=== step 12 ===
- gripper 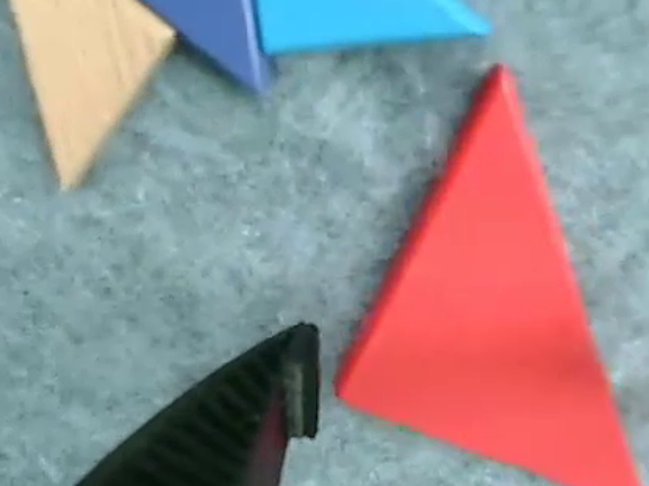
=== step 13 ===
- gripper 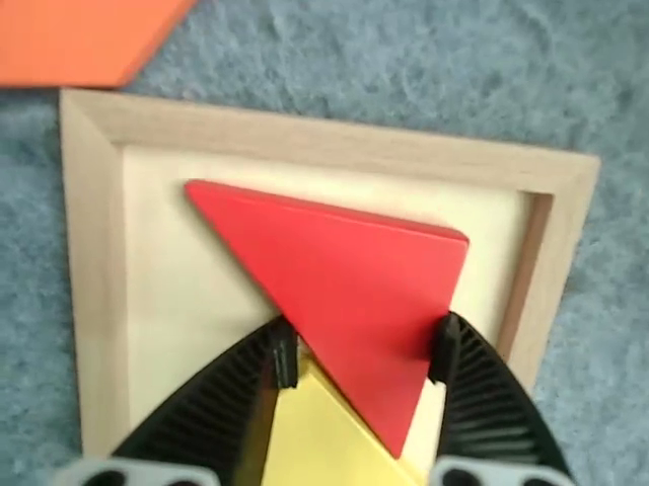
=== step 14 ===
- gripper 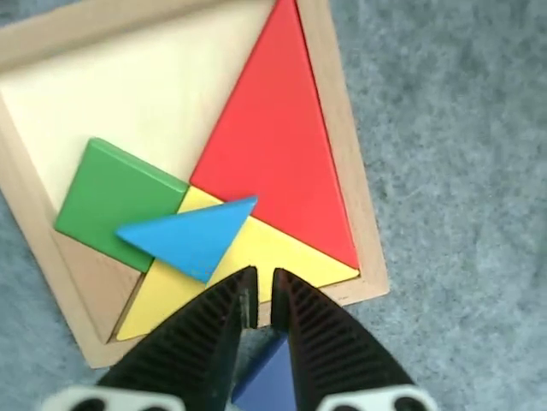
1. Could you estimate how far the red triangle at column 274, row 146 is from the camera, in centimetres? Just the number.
12.7
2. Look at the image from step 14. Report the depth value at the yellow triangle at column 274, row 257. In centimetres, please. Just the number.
13.8
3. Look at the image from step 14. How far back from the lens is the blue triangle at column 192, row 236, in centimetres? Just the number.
13.0
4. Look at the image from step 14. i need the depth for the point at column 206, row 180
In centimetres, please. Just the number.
12.9
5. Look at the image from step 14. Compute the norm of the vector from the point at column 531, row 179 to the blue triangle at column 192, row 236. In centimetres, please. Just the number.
12.4
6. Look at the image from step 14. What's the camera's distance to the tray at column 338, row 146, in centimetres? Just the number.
12.9
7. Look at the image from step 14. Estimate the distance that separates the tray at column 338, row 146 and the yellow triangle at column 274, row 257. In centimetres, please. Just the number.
4.5
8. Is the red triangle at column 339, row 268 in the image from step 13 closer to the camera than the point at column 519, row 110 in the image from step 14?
yes
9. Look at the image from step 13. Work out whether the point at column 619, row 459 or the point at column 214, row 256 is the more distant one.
point at column 619, row 459
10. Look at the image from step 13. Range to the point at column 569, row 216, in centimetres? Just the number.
11.2
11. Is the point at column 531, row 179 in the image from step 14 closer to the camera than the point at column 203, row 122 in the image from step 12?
no
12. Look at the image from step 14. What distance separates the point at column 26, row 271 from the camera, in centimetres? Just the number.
14.8
